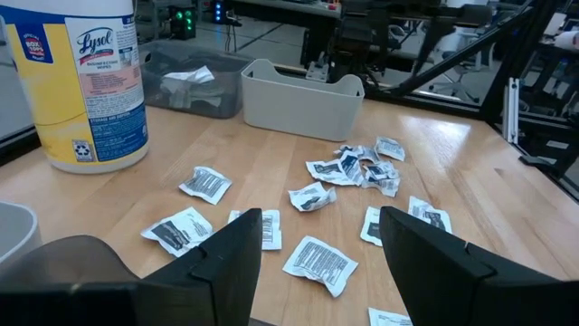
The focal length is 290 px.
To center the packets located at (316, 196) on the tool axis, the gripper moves 17mm to the right and 94mm down.
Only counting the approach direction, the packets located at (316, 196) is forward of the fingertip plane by 214mm.
